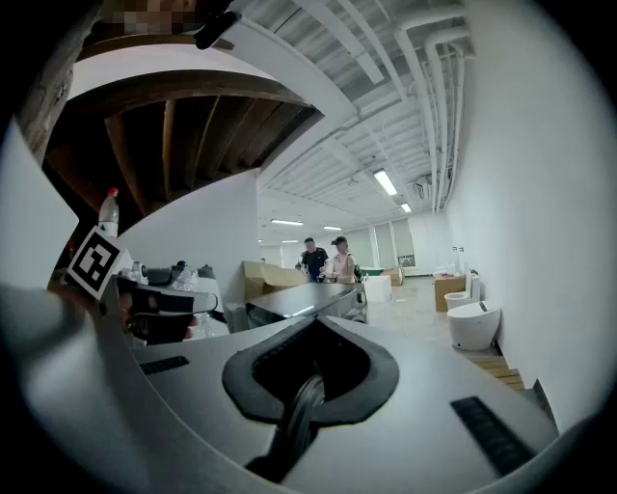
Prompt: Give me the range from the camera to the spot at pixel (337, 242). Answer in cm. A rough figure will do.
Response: 210 cm.

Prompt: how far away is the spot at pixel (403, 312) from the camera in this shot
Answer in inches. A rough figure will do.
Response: Somewhere near 102 in.

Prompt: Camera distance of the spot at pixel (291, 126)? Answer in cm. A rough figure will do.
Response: 136 cm, roughly.

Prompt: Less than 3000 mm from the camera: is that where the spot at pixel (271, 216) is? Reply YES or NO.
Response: NO

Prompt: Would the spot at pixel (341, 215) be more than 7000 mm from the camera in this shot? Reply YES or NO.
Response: NO

